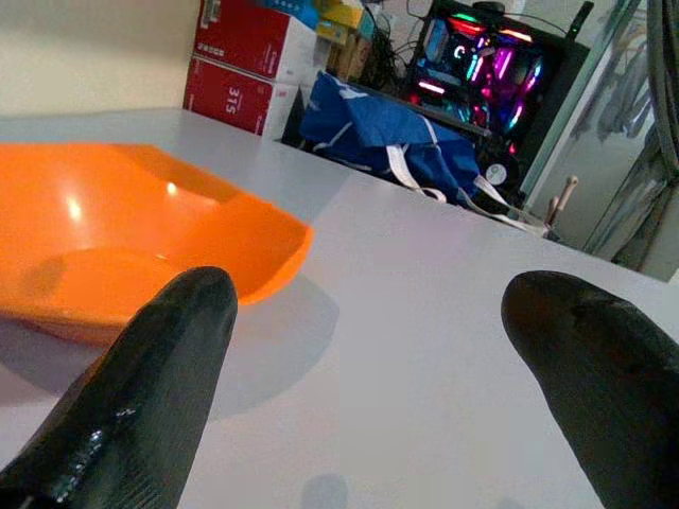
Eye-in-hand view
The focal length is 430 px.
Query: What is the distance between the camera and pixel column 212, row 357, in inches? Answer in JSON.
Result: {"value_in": 3.4}
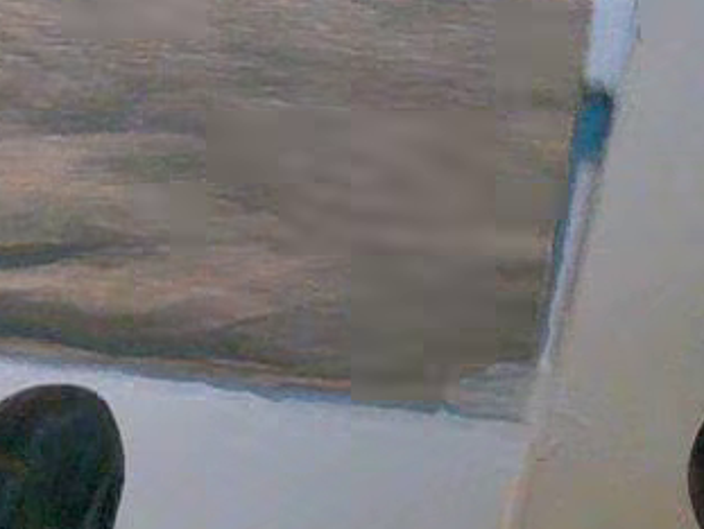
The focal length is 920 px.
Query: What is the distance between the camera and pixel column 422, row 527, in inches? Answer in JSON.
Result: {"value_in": 18.5}
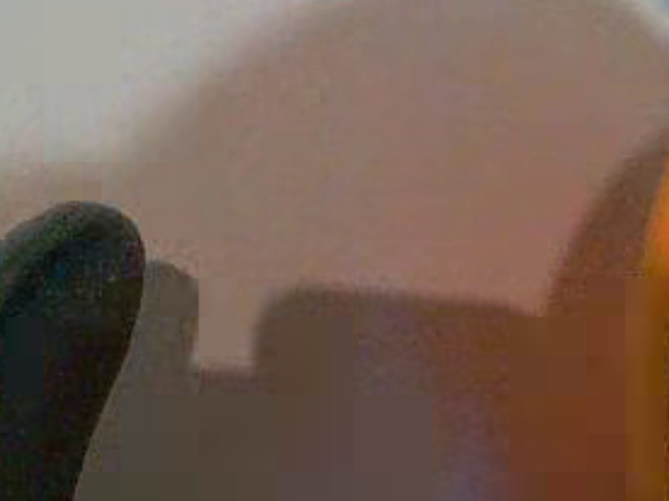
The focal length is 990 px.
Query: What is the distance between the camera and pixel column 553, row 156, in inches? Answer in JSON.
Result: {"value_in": 6.0}
